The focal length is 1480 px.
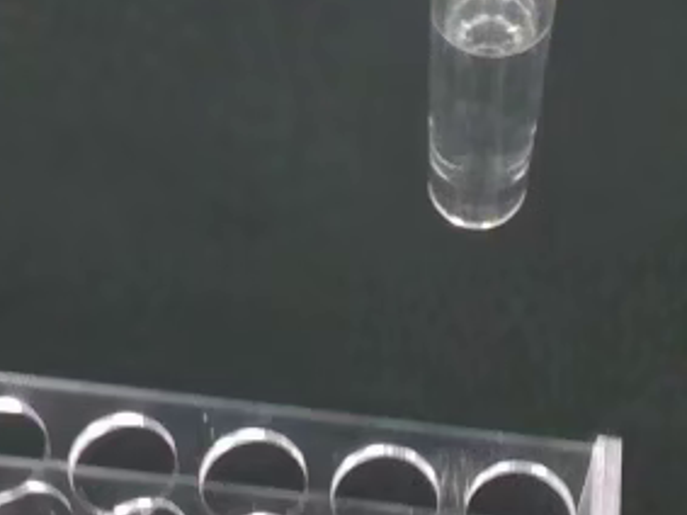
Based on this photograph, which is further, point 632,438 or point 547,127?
point 547,127

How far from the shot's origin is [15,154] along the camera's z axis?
0.396 meters

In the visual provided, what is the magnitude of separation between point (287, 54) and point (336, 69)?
0.015 meters

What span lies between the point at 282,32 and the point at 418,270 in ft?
0.297

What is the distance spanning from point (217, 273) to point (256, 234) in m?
0.015

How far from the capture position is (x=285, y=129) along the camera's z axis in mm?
401

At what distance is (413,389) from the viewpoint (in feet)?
1.163

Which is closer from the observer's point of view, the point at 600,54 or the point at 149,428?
the point at 149,428

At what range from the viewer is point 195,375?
35.7 centimetres

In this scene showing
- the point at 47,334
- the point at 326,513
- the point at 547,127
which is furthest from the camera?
the point at 547,127

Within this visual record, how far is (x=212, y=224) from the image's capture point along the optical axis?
0.382m

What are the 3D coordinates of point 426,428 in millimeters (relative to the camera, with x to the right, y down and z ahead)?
(19, 39, 342)

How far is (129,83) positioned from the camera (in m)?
0.410

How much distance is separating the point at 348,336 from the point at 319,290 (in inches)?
0.60

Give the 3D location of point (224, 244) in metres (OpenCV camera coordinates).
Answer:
(-0.030, -0.003, 0.379)

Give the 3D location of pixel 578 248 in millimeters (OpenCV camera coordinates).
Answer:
(60, -2, 379)

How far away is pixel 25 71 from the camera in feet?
1.355

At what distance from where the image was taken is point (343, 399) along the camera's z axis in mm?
353

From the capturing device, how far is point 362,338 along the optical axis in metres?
0.363

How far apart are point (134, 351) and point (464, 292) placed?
0.083 meters

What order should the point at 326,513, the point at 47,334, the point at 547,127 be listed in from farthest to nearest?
the point at 547,127, the point at 47,334, the point at 326,513

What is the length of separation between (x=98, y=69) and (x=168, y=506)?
0.139 m

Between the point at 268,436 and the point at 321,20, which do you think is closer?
the point at 268,436
